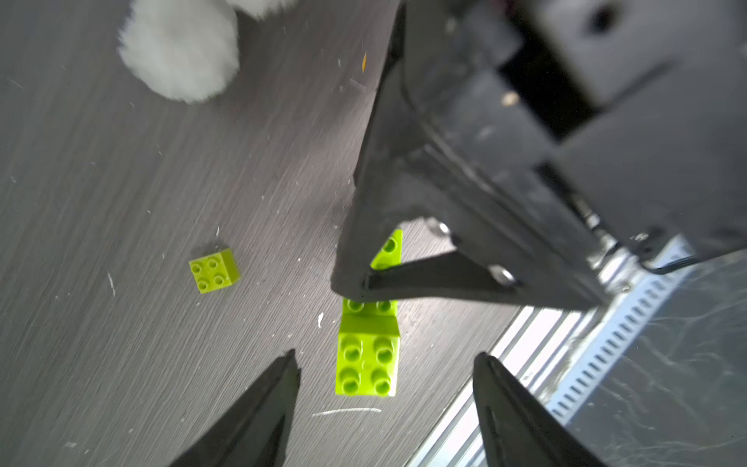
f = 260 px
If a flashlight at the small lime-green plastic brick at column 216, row 274 were aimed straight at the square lime-green plastic brick at column 369, row 333, which way across the photo would its beam point, right or left?
right
Suppose the small lime-green plastic brick at column 216, row 274 leans over sideways onto the square lime-green plastic brick at column 369, row 333. Which side of the small lime-green plastic brick at column 216, row 274 should be propped, left or right, camera's view?
right
